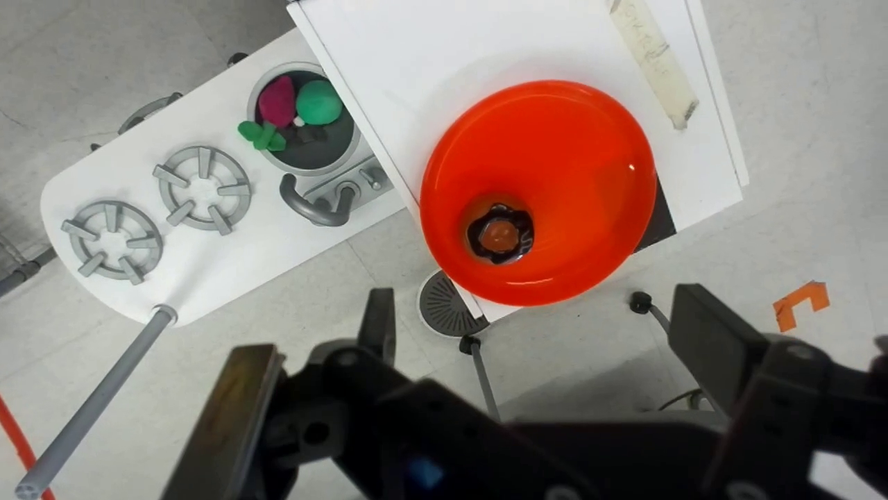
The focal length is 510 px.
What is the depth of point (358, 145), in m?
0.775
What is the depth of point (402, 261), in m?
1.331
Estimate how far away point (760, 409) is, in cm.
8.9
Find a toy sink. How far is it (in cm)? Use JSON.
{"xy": [340, 148], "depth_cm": 78.2}
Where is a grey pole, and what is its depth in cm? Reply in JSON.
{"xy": [105, 396], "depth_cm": 65.7}
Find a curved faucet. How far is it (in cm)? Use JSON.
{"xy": [316, 209], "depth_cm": 64.1}
